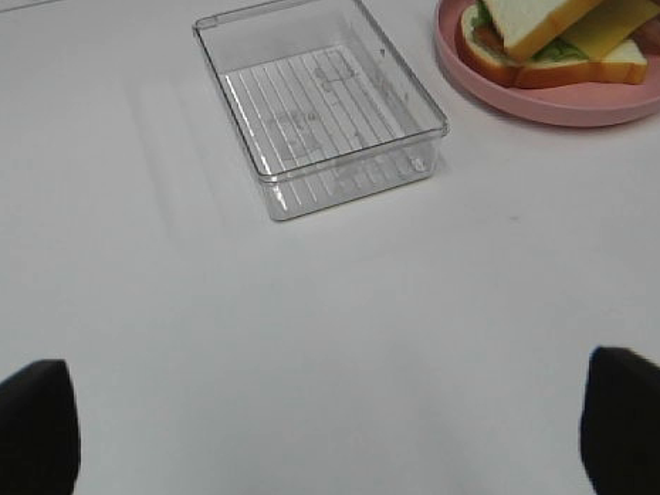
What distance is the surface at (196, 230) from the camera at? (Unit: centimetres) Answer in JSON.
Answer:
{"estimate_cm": 47.0}
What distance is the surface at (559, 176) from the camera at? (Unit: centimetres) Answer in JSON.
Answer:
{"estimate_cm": 49.2}
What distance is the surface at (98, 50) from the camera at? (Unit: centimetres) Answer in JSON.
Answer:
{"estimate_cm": 60.1}
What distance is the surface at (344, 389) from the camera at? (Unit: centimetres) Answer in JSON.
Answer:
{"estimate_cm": 39.4}
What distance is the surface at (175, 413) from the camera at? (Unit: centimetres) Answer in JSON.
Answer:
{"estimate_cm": 38.8}
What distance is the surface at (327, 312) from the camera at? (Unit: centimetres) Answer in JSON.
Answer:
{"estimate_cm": 42.6}
